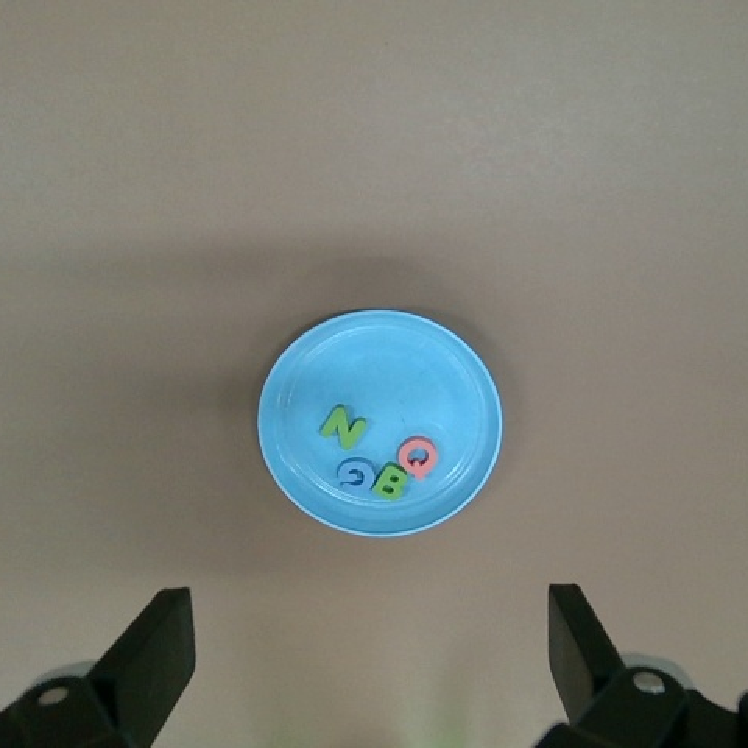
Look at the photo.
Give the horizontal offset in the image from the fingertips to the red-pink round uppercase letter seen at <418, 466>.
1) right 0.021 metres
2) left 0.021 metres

1

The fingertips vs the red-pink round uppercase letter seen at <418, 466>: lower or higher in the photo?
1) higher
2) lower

2

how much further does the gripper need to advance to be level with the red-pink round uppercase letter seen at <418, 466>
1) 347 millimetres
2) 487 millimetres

1

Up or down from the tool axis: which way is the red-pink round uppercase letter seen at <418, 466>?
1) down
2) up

1

